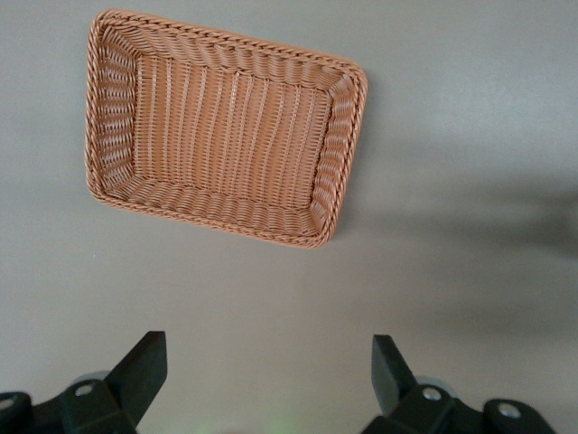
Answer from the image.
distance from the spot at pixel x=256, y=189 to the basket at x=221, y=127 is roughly 10.2 centimeters
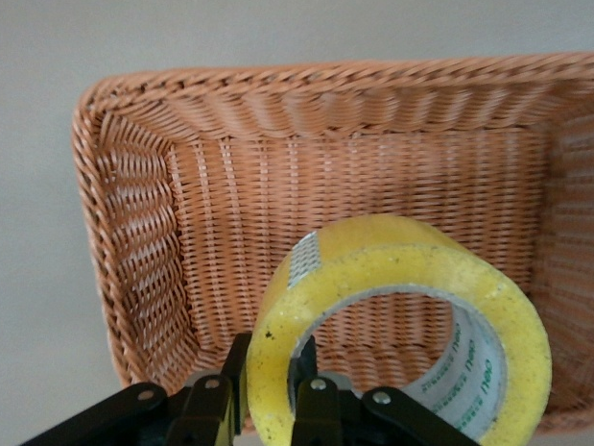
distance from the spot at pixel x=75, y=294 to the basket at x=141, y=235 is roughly 10.4 centimeters
